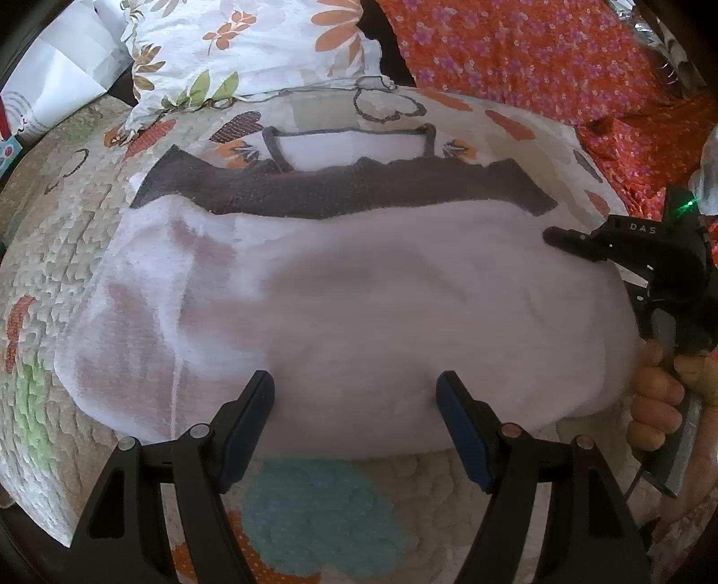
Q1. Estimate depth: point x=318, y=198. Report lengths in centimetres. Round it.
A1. Roughly 18 cm

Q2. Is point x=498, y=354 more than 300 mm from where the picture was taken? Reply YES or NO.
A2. NO

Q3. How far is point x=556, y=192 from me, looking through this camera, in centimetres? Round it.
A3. Roughly 26 cm

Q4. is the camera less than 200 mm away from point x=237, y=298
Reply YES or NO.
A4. YES

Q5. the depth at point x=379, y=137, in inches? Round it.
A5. Roughly 10 in

